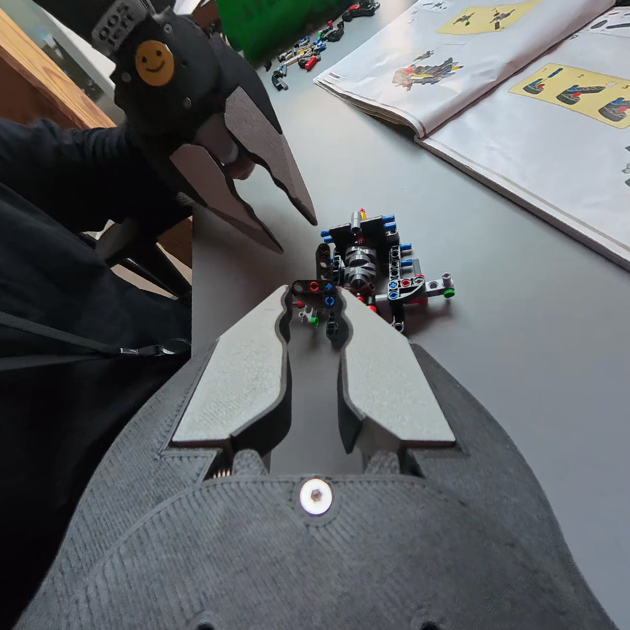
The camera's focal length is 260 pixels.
Prompt: What is the true 3D distance from the surface at column 481, row 146 to the surface at column 191, row 139 (mm)?
Response: Estimated: 233 mm.

Prompt: Depth of the surface at column 184, row 74 from the viewer (mm)?
Response: Looks like 174 mm.

Prompt: Could you estimate how far the surface at column 389, row 181 is from the camera (mm)?
Response: About 254 mm from the camera.

